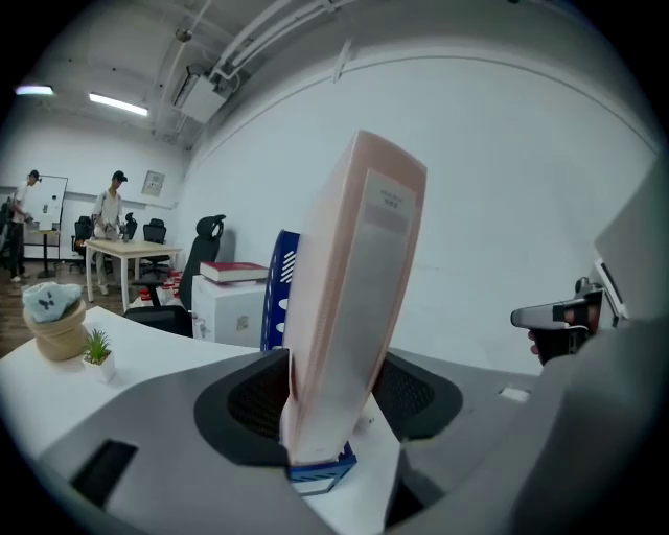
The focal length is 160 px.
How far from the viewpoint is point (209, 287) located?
0.511 meters

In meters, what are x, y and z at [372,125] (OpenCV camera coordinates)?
(0.160, -0.592, 0.514)

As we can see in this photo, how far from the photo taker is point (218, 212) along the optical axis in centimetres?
117.5

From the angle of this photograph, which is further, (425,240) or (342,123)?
(342,123)

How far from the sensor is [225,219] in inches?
42.63

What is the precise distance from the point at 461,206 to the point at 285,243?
49.3 cm

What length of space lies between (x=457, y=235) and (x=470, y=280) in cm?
13.4

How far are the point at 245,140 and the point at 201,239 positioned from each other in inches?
38.45

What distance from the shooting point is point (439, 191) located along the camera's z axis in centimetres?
40.6

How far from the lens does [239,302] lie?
0.561 metres

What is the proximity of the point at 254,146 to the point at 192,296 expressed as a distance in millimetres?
1138

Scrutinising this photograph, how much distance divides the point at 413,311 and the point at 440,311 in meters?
0.080

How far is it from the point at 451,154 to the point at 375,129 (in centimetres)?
31.5

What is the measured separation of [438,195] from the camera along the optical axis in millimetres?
408

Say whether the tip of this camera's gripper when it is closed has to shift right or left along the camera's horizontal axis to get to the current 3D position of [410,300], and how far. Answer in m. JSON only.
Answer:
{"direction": "right", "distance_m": 0.222}

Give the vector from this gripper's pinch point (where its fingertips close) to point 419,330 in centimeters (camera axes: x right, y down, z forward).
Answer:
(25.0, 13.5, 31.4)

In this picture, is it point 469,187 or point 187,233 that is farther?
point 187,233

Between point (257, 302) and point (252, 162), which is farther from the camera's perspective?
point (252, 162)

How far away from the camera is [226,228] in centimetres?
106.1

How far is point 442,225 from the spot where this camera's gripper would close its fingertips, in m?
0.465

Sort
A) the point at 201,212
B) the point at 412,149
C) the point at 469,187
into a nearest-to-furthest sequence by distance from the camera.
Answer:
the point at 469,187, the point at 412,149, the point at 201,212

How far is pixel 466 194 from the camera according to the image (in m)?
0.365

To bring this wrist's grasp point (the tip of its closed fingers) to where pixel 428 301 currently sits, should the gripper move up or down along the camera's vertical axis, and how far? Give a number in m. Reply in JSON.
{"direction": "down", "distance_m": 0.044}

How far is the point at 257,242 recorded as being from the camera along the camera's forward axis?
32.63 inches

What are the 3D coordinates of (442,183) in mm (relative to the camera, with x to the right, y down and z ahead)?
(338, -265, 400)

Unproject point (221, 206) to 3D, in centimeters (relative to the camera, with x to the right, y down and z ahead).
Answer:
(-98.9, -54.6, 116.4)

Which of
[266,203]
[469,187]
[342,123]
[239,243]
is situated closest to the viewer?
[469,187]
